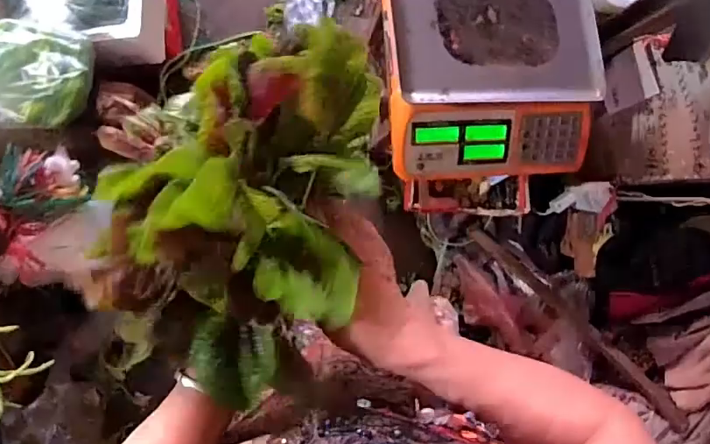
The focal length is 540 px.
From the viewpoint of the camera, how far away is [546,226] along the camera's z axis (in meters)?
1.108

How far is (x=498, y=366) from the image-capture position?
1.357ft

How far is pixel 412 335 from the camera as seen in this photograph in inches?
16.37

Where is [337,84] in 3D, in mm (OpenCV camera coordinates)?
(-10, -96, 373)

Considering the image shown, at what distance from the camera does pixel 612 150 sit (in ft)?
3.149

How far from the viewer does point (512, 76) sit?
2.450ft

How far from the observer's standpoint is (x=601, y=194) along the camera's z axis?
0.935 m

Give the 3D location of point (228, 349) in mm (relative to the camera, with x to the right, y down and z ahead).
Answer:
(-89, 94, 381)

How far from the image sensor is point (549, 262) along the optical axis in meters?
1.127

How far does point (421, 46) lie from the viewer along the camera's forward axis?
0.721m

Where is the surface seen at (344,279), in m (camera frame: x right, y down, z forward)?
(-0.006, 0.036, 0.340)

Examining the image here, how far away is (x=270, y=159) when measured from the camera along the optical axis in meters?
0.396
